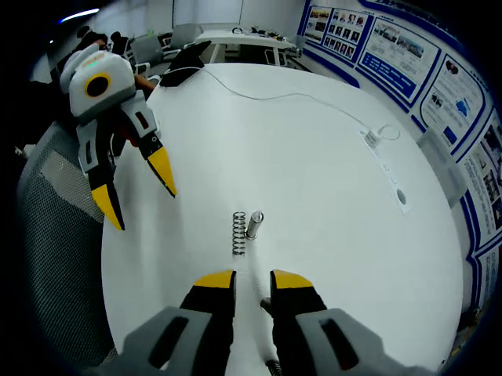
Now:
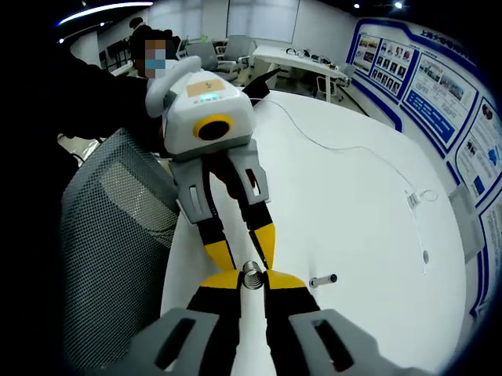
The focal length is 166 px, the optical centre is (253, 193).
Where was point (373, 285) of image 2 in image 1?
[335, 230]
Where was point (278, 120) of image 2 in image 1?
[207, 85]
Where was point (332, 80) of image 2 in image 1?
[280, 51]
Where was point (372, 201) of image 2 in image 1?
[317, 140]
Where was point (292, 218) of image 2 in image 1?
[213, 166]
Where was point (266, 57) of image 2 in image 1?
[210, 39]
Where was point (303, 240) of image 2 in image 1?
[228, 186]
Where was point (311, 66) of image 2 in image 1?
[256, 40]
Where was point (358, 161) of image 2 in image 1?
[297, 107]
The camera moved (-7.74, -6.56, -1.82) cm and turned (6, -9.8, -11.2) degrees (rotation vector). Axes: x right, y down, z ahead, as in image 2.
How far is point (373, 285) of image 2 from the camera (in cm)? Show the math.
Match in image 1: (335, 230)
Lens distortion: too large to triangulate
Estimated depth ≈ 20.8 cm
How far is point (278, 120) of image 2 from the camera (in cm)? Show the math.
Match in image 1: (207, 85)
Lens distortion: too large to triangulate
Estimated depth ≈ 45.6 cm
